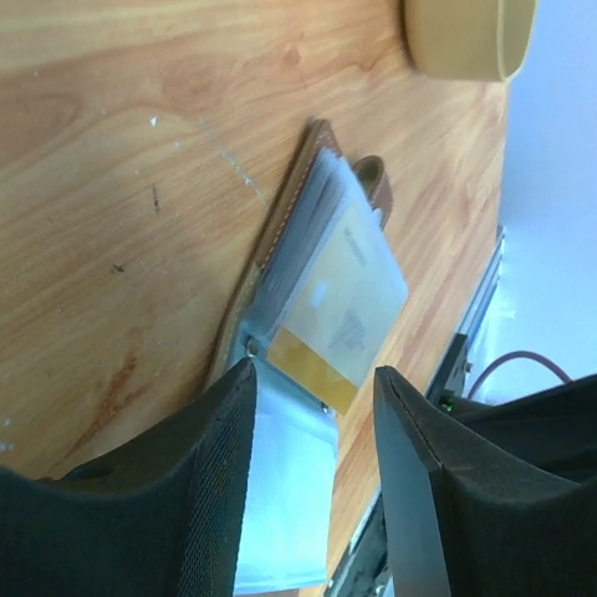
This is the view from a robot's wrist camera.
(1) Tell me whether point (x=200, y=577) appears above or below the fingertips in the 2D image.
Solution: Below
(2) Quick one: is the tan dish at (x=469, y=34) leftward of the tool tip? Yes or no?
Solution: No
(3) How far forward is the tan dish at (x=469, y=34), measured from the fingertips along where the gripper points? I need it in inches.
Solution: 5.8 in
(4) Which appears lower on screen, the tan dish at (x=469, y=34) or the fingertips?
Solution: The fingertips
